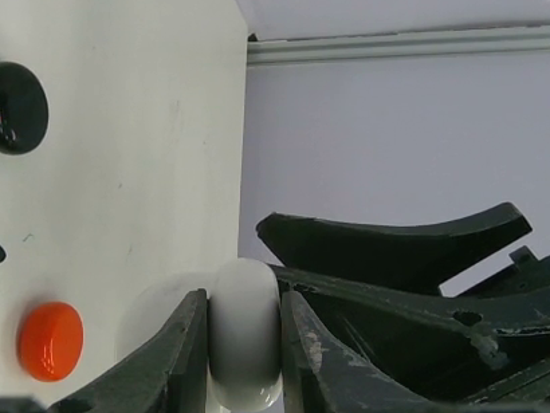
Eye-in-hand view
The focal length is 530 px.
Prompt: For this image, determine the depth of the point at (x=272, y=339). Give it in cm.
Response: 13.7 cm.

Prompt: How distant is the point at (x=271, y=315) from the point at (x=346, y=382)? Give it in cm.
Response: 5.7 cm.

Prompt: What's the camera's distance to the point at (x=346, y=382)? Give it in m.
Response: 0.083 m.

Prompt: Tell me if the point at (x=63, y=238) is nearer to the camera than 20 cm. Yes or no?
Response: No.

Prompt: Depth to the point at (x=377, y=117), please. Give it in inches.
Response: 33.7 in.

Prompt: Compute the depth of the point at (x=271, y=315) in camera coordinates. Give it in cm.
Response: 13.9 cm.

